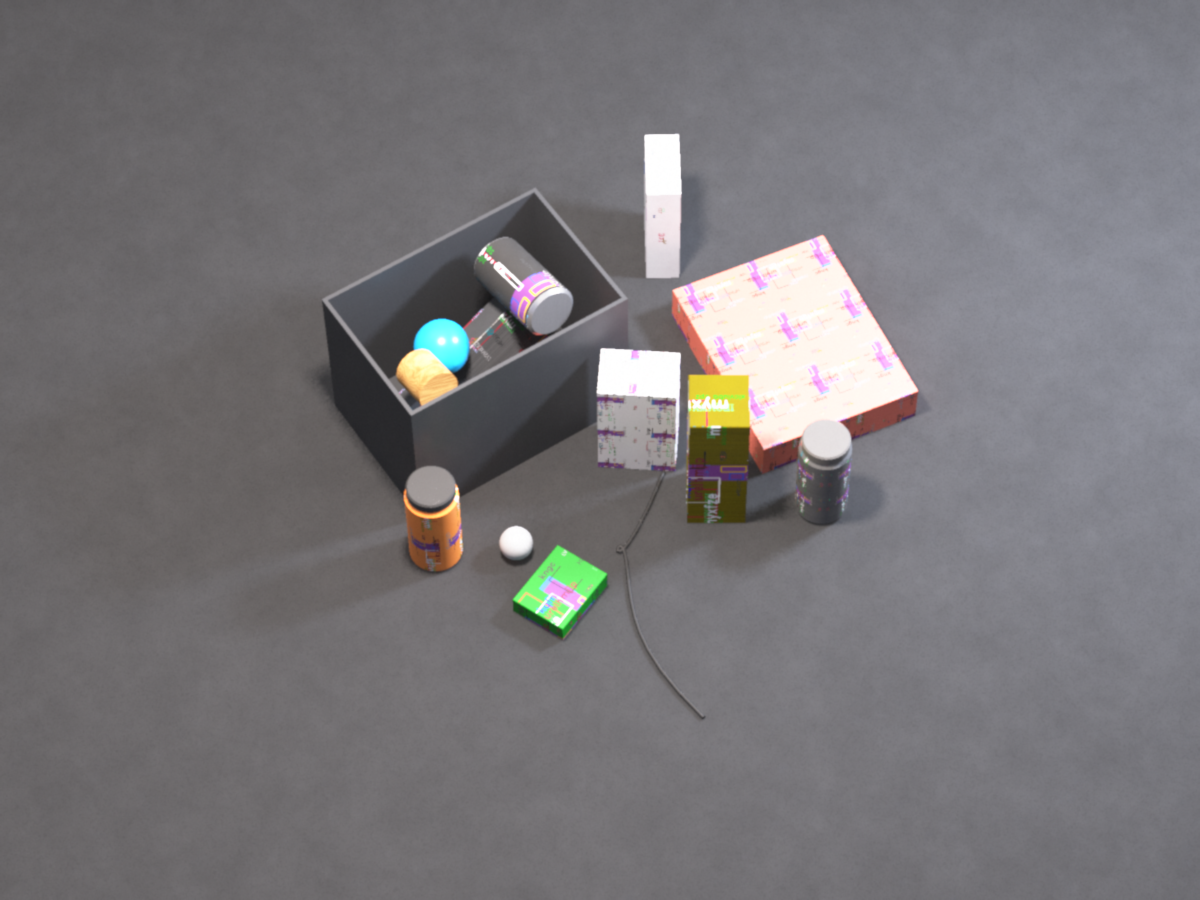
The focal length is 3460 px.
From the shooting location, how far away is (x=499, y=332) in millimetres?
4160

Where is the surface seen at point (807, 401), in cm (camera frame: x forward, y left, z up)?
(418.5, -25.1, 5.9)

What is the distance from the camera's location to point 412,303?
4179mm

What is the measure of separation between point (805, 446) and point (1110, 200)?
64.3cm

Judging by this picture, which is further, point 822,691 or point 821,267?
point 821,267

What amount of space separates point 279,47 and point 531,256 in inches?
25.19

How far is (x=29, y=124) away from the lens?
4.504 meters

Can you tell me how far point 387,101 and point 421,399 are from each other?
2.070ft

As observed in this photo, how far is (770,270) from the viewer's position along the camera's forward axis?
14.094 feet

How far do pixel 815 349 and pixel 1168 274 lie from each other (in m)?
0.481

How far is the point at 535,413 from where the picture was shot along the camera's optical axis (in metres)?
4.136

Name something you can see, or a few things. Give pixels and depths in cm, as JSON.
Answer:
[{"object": "jar", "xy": [433, 518], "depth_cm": 401.5}, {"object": "can", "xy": [523, 286], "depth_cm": 407.8}]

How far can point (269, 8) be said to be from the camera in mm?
4613

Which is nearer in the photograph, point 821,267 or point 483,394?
point 483,394

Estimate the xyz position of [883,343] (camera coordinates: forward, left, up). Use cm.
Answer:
(423.3, -34.7, 13.0)

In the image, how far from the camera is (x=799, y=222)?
14.454ft

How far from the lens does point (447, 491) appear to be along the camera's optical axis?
4.010 m
